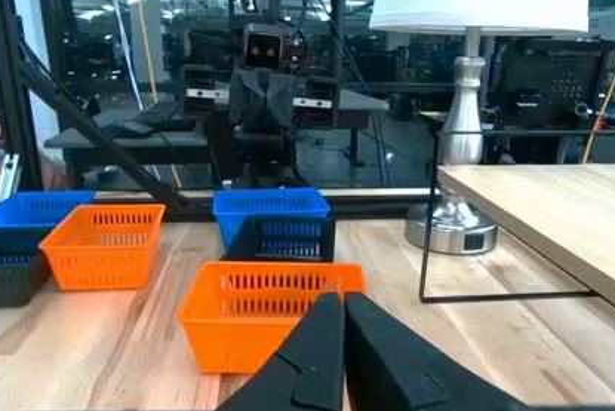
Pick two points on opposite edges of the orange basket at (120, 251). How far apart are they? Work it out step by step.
True size: about 11.5 cm
Opposite edges: (40, 247), (157, 247)
Size in the image = 157 - 40 = 117 px
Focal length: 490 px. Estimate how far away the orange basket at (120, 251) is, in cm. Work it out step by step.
Distance from the camera = focal length * true size / size in the image = 490 * 11.5 / 117 = 48.2 cm
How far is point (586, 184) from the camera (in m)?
0.40
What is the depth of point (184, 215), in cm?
75.0
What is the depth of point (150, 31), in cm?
297.5
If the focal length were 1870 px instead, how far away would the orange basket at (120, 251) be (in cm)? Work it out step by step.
Distance from the camera = focal length * true size / size in the image = 1870 * 11.5 / 117 = 183.8 cm
